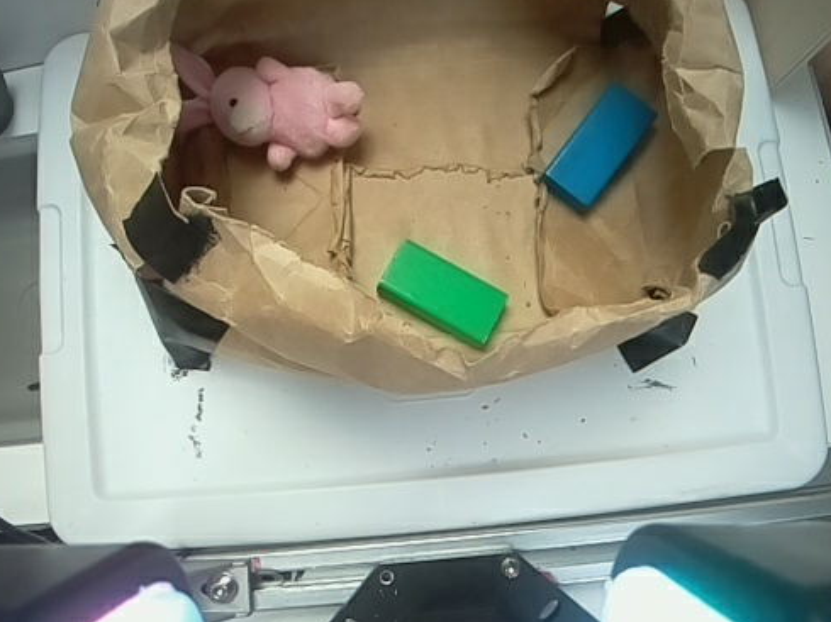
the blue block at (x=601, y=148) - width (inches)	1
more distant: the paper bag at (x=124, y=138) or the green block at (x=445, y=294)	green block
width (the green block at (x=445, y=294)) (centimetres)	3
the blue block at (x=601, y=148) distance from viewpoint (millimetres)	280
